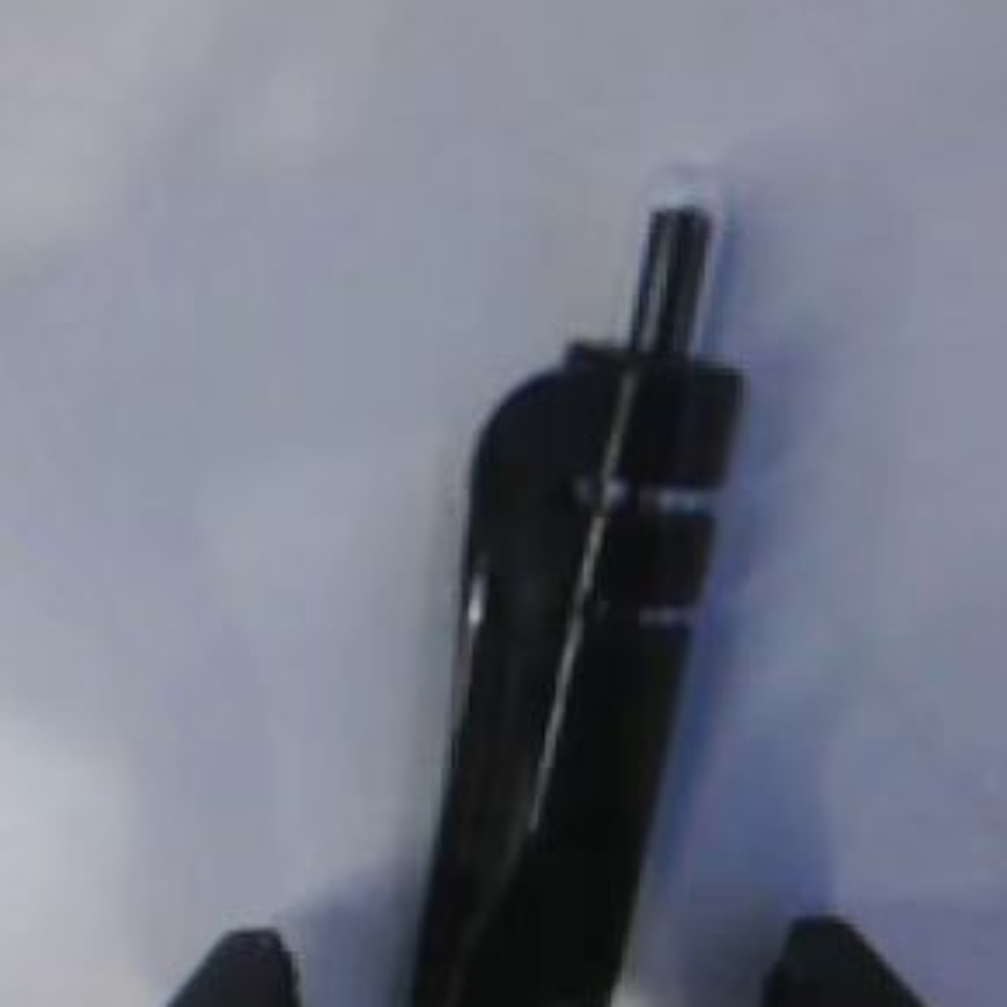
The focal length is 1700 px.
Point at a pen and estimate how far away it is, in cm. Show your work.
Position in the image: (564, 755)
Edges: (435, 844), (635, 885)
Size in the image = sqrt((635 - 435)**2 + (885 - 844)**2) = 204 px
Actual size ~ 1.4 cm
Distance = focal length * actual size / size in the image = 1700 * 1.4 / 204 = 11.7 cm
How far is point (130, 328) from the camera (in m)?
0.117
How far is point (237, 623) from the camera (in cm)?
12.0
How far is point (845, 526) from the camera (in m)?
0.114
